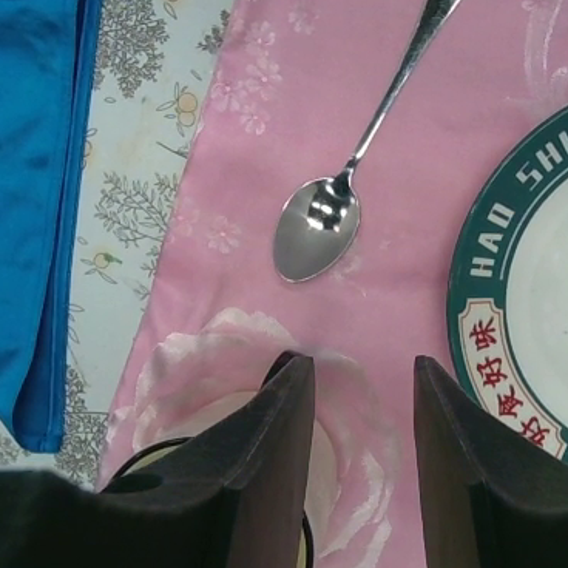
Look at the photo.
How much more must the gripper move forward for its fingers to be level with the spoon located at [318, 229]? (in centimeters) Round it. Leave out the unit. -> 12
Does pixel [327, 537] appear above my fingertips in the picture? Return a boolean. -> false
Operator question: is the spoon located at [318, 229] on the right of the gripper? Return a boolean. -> false
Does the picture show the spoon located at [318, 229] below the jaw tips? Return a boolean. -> false
